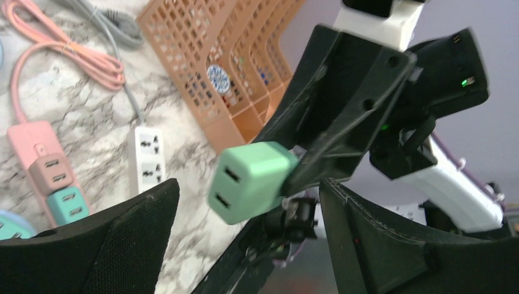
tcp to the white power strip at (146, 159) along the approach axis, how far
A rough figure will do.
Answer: 18 centimeters
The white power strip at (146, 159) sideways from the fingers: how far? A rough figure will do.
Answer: 18 centimeters left
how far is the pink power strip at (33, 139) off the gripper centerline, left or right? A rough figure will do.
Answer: 28 centimeters left
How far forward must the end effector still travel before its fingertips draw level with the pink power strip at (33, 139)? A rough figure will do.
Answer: 14 centimeters
